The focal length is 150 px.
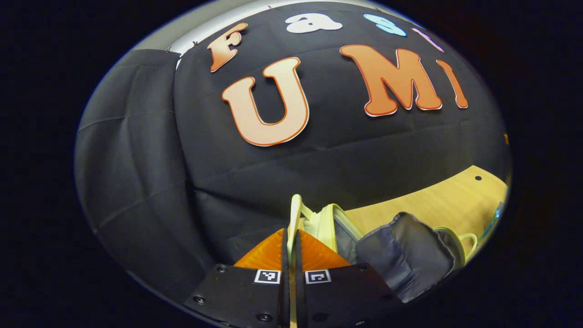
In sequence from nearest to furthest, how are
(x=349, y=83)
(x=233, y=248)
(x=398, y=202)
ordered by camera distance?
(x=349, y=83) → (x=398, y=202) → (x=233, y=248)

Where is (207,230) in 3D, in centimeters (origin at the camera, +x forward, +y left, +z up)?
(58.9, 42.2, -37.4)

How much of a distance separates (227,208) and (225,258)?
1.116ft

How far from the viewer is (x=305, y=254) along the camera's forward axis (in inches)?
3.47

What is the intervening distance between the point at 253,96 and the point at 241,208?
58.4 centimetres

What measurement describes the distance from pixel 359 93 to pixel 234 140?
52.3cm

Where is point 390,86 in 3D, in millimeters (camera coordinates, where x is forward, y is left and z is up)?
(359, -359, 327)

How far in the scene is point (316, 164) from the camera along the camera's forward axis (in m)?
0.538

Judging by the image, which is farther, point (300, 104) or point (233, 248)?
point (233, 248)

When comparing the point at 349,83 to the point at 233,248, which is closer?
the point at 349,83

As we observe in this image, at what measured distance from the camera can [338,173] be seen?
53.7 cm

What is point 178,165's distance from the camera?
552 mm

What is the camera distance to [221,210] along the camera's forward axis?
64.9 cm

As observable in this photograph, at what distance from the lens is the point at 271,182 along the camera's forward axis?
606 millimetres

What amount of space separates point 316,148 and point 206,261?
78.8 centimetres

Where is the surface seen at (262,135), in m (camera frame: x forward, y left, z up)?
(0.532, 0.108, 0.131)

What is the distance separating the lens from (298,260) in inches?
3.16

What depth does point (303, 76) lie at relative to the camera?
41.9 cm

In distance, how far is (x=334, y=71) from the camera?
0.389 meters

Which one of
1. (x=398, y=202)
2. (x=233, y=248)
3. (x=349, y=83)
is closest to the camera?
(x=349, y=83)

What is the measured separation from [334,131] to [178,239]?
2.645 feet

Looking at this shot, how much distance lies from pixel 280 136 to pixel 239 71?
1.205ft
